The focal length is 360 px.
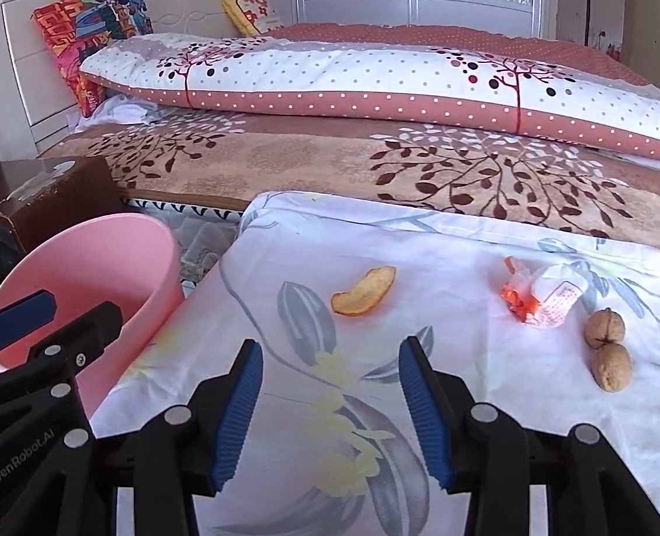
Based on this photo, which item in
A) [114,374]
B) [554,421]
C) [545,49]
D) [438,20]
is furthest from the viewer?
[438,20]

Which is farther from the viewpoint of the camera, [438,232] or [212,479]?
[438,232]

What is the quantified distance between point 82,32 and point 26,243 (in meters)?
0.733

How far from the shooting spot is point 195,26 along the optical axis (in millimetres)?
1167

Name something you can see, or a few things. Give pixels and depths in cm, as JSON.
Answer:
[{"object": "white floral cloth", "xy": [394, 444], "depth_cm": 19.0}, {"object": "pink bin", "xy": [103, 281], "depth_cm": 37.1}, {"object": "crumpled orange-and-white wrapper", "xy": [546, 297], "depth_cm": 22.6}, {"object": "bed", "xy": [394, 165], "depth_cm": 43.9}]

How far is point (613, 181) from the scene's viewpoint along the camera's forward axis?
0.391m

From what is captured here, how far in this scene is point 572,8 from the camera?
6.535 feet

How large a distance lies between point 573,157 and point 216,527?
62.2 centimetres

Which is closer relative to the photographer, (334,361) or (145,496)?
(145,496)

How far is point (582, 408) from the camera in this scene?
18.6 cm

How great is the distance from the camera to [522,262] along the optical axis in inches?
11.29

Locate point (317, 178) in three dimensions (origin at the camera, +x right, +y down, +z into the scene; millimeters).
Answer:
(-15, -109, 430)

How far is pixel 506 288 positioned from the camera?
0.800ft

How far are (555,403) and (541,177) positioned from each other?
0.319 metres

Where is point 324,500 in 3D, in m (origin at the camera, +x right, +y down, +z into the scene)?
(-0.003, 0.126, 0.164)

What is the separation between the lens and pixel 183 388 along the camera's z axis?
8.63 inches

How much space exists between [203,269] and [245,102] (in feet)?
1.033

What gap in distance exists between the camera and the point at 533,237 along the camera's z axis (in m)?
0.317
